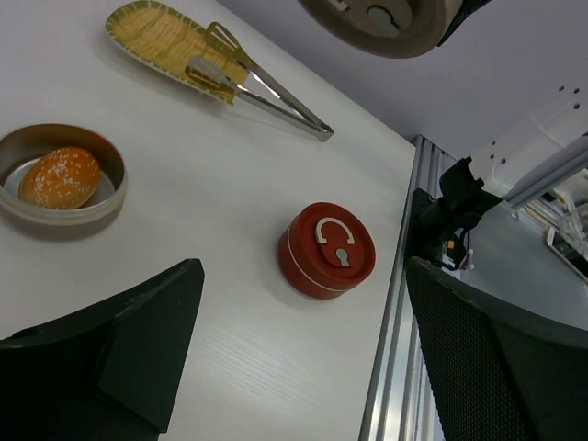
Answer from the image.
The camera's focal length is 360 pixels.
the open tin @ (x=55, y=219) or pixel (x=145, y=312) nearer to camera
pixel (x=145, y=312)
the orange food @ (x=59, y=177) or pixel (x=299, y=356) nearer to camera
the orange food @ (x=59, y=177)
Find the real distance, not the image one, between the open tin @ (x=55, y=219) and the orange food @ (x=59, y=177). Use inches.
1.7 in
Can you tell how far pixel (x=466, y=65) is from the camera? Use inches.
28.7 in
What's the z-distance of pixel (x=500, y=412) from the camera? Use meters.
0.076 m
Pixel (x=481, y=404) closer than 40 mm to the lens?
no
